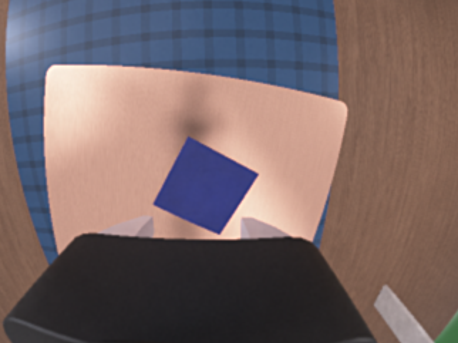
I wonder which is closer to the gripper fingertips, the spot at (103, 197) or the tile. The tile.
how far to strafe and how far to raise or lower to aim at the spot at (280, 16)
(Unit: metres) Right by 0.101m, then up by 0.199m.
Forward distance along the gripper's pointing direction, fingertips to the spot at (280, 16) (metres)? 0.164m.
